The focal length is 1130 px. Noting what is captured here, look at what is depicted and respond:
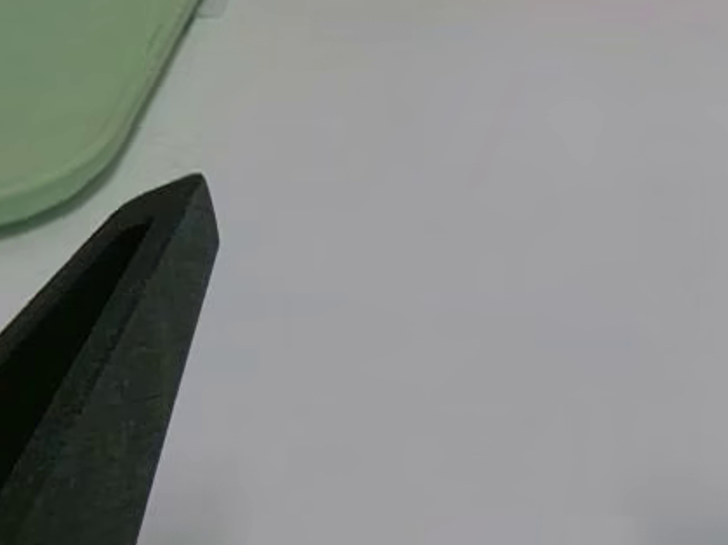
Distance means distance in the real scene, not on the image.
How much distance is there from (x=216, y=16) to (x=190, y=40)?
1.5 cm

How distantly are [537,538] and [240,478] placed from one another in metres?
0.058

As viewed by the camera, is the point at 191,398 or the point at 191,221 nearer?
the point at 191,221

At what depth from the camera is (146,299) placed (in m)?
0.103

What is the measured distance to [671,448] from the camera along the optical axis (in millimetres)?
220

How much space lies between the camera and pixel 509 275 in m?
0.260

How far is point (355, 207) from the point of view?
0.280 metres

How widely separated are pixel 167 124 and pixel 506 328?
0.115 meters

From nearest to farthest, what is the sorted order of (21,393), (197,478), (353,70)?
(21,393) → (197,478) → (353,70)

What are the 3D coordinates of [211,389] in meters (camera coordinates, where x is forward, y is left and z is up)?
(0.241, 0.030, -0.024)

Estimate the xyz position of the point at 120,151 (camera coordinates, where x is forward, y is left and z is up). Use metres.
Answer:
(0.302, 0.061, 0.031)

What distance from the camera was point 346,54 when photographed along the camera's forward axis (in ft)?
1.081

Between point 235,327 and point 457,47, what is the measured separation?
12.3 cm

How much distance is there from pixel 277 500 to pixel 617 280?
0.304 ft

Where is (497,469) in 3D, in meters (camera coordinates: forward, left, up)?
(0.220, -0.027, -0.039)

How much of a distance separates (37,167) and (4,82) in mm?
42

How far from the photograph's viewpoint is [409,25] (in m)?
0.341

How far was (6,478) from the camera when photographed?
89 millimetres

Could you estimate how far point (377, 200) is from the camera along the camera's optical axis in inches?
11.09

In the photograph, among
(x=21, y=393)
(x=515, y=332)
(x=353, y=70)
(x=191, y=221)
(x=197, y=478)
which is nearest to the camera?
(x=21, y=393)

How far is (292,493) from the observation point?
0.220 m
